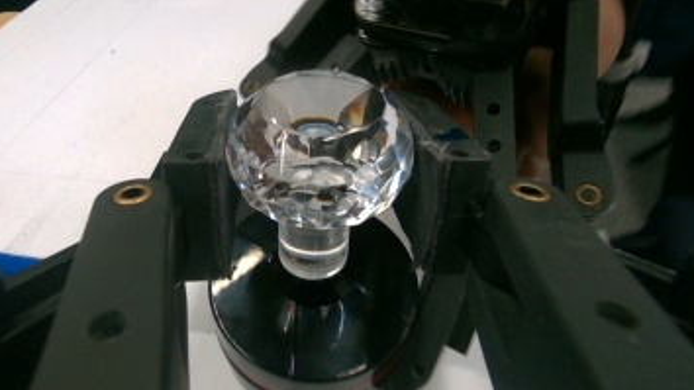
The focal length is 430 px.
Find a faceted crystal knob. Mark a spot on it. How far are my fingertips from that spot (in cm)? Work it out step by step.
Where the fingertips would meet: pixel (307, 136), depth ~ 10.8 cm
Faceted crystal knob: pixel (318, 153), depth ~ 7.8 cm
Forward = object depth - fingertip depth = 7.8 - 10.8 = -3.0 cm
Right of the fingertips ~ 0.1 cm
Down from the fingertips ~ 0.4 cm
Distance = sqrt(forward**2 + right**2 + down**2) = sqrt((-3.0)**2 + 0.1**2 + 0.4**2) = 3.0 cm
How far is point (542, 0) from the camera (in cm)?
11.2
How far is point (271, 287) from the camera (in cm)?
10.8
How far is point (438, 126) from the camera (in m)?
0.089
